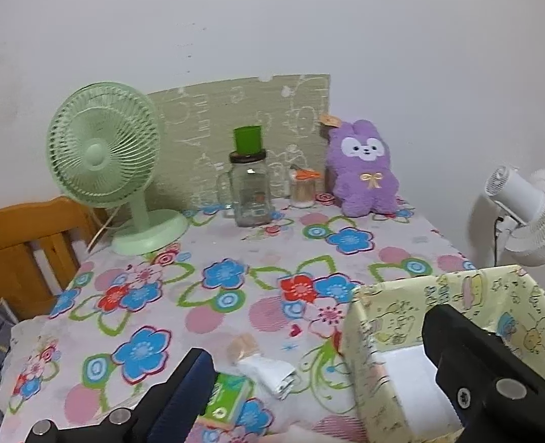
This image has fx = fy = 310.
range to the surface at <220, 33>: 58 centimeters
measured distance the surface at <143, 214> to the surface at <111, 354>: 33 centimeters
the surface at <111, 354> depth (from camera): 34 centimeters
further back: the surface at <173, 246> or the surface at <354, 119>: the surface at <354, 119>
